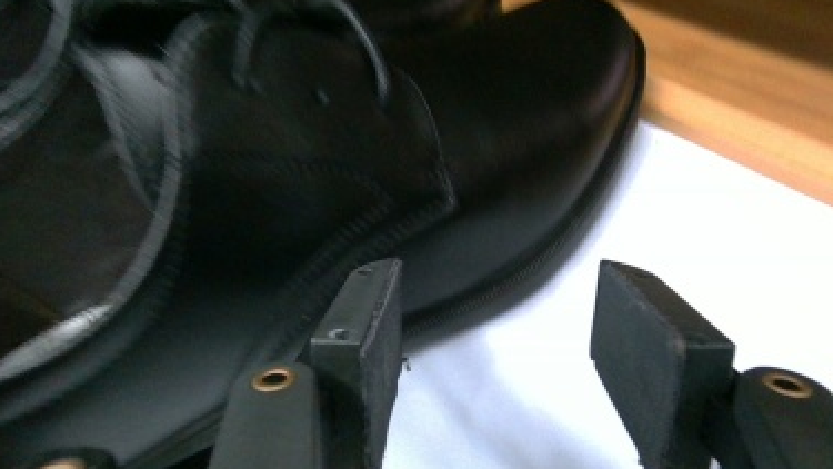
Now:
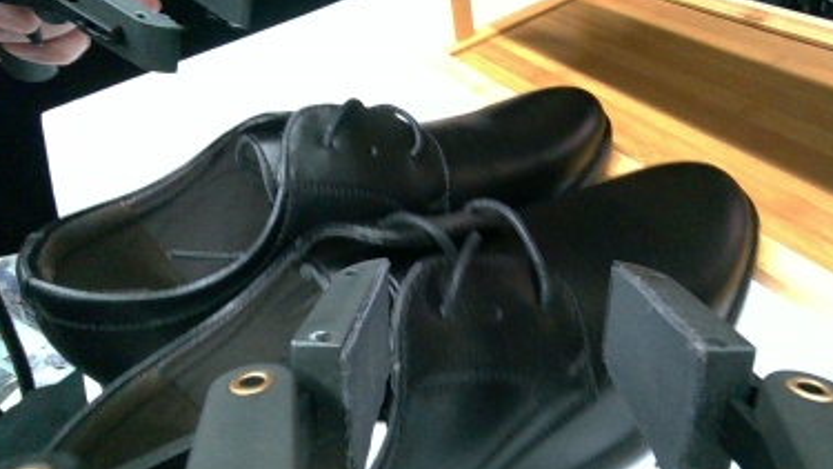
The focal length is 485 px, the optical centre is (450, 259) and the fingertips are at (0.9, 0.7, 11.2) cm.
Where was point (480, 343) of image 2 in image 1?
[299, 126]
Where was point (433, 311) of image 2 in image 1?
[227, 80]
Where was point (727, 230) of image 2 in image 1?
[611, 68]
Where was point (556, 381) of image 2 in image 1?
[406, 186]
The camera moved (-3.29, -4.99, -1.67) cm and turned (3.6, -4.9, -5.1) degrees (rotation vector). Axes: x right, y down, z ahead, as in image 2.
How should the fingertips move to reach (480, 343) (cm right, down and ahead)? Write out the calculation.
Match in image 1: (299, 126)
Lens distortion: small
Without the rotation = (299, 126) rotated by (-3.6, 4.9, 5.1) degrees = (356, 150)
Disparity in y = 150 - 343 = -193 px
Pixels from centre = 150 - 259 = -109 px
Depth = (focal length × move down - pixels from centre × move ahead) / disparity = (485 × (-4.99) - (-109) × (-1.67)) / (-193) = (-2420.15 - 182.03) / (-193) = -2602.18 / (-193) = 13.5 cm
Right of the camera = (x - centre x) × depth / focal length = (480 - 450) × 13.5 / 485 = 0.8 cm
Down from the camera = (y - centre y) × depth / focal length = (343 - 259) × 13.5 / 485 = 2.3 cm
Offset = (right, down, depth) - fingertips = (0.8, 2.3, 13.5) - (0.9, 0.7, 11.2) = (-0.1, 1.6, 2.3) cm
Is that point where the fingertips would close? no
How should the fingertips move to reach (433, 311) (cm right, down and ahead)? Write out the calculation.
Match in image 1: (227, 80)
Lens distortion: small
Without the rotation = (227, 80) rotated by (-3.6, 4.9, 5.1) degrees = (294, 103)
Disparity in y = 103 - 311 = -208 px
Pixels from centre = 103 - 259 = -156 px
Depth = (focal length × move down - pixels from centre × move ahead) / disparity = (485 × (-4.99) - (-156) × (-1.67)) / (-208) = (-2420.15 - 260.52) / (-208) = -2680.67 / (-208) = 12.9 cm
Right of the camera = (x - centre x) × depth / focal length = (433 - 450) × 12.9 / 485 = -0.5 cm
Down from the camera = (y - centre y) × depth / focal length = (311 - 259) × 12.9 / 485 = 1.4 cm
Offset = (right, down, depth) - fingertips = (-0.5, 1.4, 12.9) - (0.9, 0.7, 11.2) = (-1.4, 0.7, 1.7) cm
Is that point where the fingertips would close? maybe
